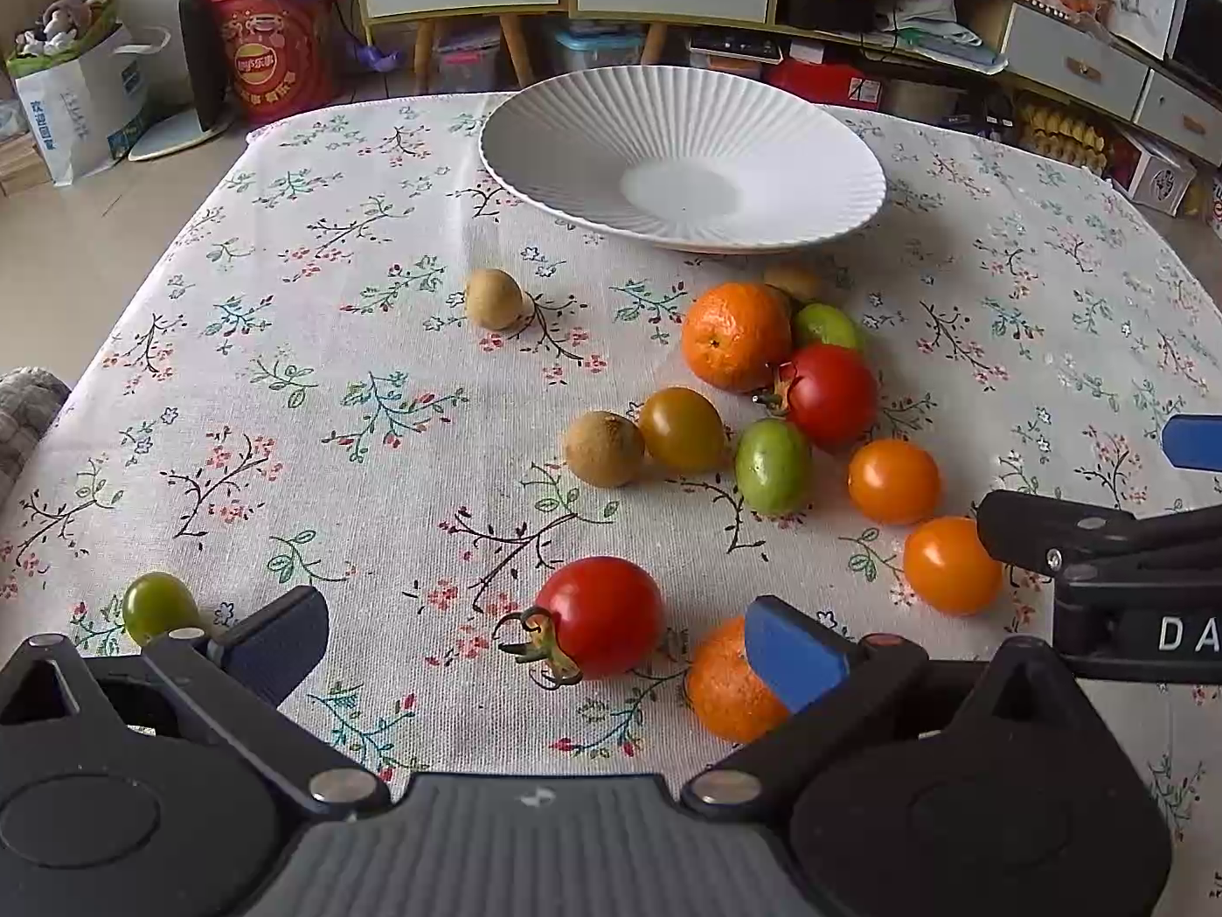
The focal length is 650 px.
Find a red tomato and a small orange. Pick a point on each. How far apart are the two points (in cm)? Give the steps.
Red tomato: pixel (597, 615), depth ≈ 16.5 cm
Small orange: pixel (738, 336), depth ≈ 22.4 cm
Gap across the image ≈ 10.1 cm
Depth gap = 22.4 - 16.5 = 5.9 cm
Distance = √(gap across the image² + depth gap²) = √(10.1² + 5.9²) = 11.7 cm
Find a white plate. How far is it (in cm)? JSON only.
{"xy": [679, 158], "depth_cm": 34.6}
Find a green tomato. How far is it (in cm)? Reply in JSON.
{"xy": [772, 454], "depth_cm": 20.4}
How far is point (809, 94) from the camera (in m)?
1.084
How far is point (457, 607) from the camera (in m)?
0.199
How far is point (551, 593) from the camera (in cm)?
17.0
